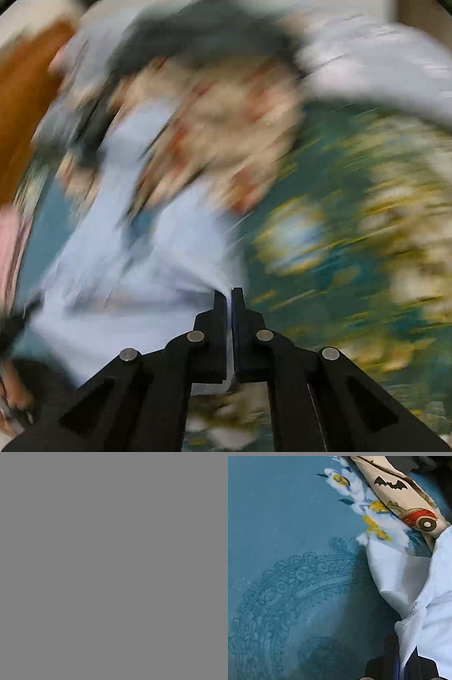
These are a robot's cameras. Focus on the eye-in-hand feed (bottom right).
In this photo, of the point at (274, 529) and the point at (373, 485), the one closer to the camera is the point at (274, 529).
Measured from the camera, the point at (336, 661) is 190 millimetres away.
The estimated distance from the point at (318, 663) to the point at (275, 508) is 173 millimetres.
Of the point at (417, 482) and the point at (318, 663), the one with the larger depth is the point at (417, 482).
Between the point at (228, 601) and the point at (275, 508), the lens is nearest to the point at (228, 601).
